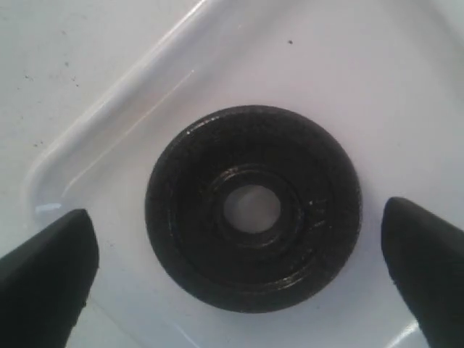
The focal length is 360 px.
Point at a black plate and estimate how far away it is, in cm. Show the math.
Position in the image: (182, 240)
Edges: (145, 209), (361, 209)
Size in the image = 361 - 145 = 216 px
Real size ≈ 8.9 cm
Distance from the camera = focal length × real size / size in the image = 360 × 8.9 / 216 = 14.8 cm
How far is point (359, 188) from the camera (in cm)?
14.9
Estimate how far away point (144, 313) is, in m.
0.17
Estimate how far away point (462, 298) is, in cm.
7.5
